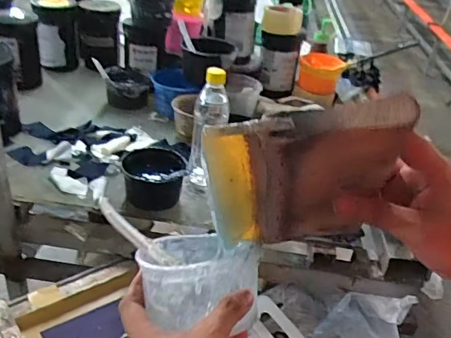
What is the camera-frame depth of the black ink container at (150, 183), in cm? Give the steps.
Opposite edges: (153, 146), (153, 211)
True size across the view: about 11.5 cm
Apparent size = 211 - 146 = 65 px
Focal length: about 470 px
Depth = focal length * true size / apparent size = 470 * 11.5 / 65 = 83.2 cm
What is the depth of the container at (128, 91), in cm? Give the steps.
Opposite edges: (105, 88), (151, 88)
True size across the view: about 10.9 cm
Apparent size = 151 - 105 = 46 px
Depth = focal length * true size / apparent size = 470 * 10.9 / 46 = 111.4 cm
